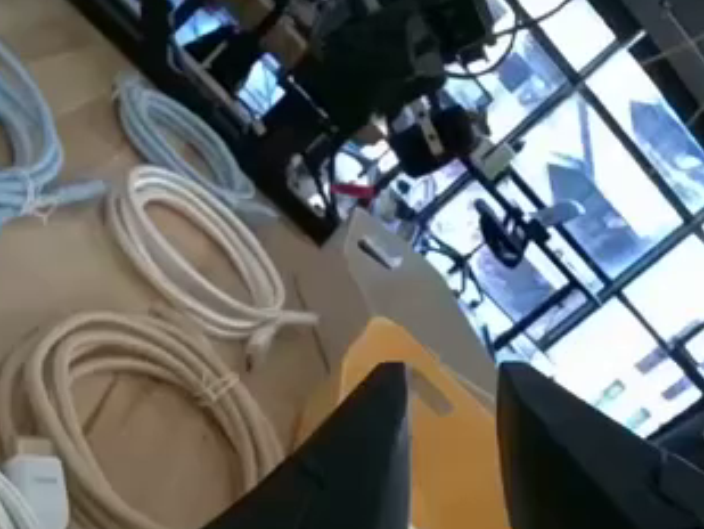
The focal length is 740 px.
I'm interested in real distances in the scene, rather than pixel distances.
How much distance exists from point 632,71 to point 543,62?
0.516m

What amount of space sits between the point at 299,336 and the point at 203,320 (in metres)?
0.126

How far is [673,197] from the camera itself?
14.060 ft

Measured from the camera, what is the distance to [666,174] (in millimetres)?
4272

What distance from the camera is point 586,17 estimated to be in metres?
4.233

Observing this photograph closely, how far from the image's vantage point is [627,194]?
14.195 feet

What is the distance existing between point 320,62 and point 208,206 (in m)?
0.222

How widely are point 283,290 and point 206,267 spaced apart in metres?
0.063

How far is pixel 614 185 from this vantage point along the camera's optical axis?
14.211 feet

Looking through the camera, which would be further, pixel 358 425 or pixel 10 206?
pixel 10 206

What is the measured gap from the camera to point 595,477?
2.81 inches

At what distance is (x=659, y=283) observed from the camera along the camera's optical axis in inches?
171.04

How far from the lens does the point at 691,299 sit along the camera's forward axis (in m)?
4.324

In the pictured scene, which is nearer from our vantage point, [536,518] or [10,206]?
[536,518]

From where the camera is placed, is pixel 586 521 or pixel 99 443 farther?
pixel 99 443

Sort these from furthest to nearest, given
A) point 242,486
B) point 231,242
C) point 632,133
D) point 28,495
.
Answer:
1. point 632,133
2. point 231,242
3. point 242,486
4. point 28,495

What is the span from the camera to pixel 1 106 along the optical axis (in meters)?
0.449

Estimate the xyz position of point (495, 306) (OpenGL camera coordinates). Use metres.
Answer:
(0.889, -0.260, -4.530)

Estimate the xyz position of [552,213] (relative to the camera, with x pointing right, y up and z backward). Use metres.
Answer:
(1.211, 0.309, -4.405)

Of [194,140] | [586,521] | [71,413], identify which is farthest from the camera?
[194,140]

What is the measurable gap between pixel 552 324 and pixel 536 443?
179.93 inches

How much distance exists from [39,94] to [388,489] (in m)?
0.475

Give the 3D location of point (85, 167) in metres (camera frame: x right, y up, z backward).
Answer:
(-0.172, 0.063, -0.494)
